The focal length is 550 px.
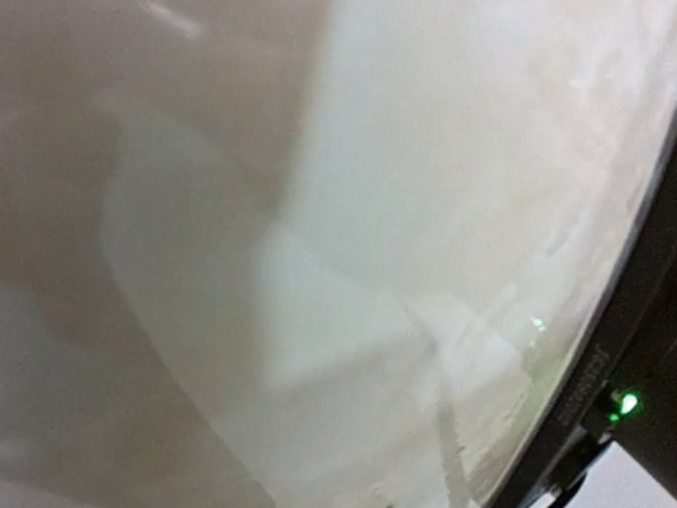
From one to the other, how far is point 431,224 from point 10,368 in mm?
47

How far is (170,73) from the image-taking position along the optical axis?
0.114 feet

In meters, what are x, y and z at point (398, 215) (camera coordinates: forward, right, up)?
(0.059, 0.007, 0.004)

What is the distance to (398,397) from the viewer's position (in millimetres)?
86

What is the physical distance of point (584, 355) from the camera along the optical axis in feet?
0.459

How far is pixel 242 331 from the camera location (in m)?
0.054

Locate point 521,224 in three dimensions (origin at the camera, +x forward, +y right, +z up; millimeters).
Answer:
(79, 27, 4)

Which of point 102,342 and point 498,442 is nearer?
point 102,342

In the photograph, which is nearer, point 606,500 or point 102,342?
point 102,342

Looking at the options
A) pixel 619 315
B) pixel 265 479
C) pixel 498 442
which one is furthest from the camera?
pixel 498 442

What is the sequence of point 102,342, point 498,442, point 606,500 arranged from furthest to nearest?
point 606,500 > point 498,442 > point 102,342

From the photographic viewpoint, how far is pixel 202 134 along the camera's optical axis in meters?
0.039

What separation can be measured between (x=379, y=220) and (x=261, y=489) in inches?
1.82

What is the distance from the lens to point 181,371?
5.2 cm

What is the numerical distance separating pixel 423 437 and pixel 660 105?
0.080 m

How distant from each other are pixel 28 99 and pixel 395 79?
0.102 feet

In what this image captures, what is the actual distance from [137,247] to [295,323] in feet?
0.073

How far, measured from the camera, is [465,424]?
11.7 cm

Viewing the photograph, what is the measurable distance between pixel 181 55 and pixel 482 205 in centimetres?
4.6

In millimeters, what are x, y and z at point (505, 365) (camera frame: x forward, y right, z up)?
(110, 35, -23)

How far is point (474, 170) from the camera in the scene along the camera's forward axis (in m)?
0.063

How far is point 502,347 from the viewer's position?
10.3cm

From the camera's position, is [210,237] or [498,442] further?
[498,442]
